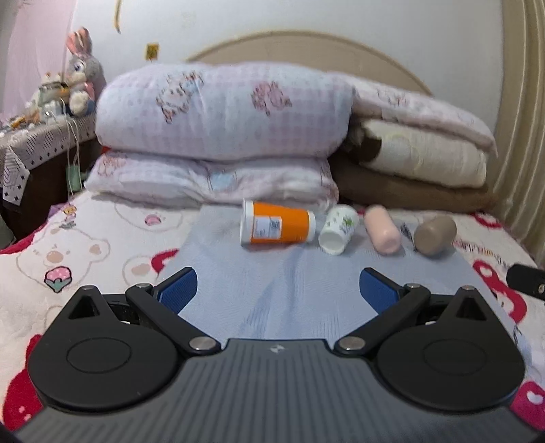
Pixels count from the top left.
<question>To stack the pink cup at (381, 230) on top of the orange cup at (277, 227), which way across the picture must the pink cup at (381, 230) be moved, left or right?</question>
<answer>left</answer>
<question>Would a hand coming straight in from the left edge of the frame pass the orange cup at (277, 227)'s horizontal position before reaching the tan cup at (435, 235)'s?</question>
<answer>yes</answer>
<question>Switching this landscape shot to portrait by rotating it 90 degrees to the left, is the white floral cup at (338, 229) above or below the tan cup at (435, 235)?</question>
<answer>below</answer>
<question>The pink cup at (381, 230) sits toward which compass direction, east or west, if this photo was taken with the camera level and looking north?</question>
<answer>east</answer>
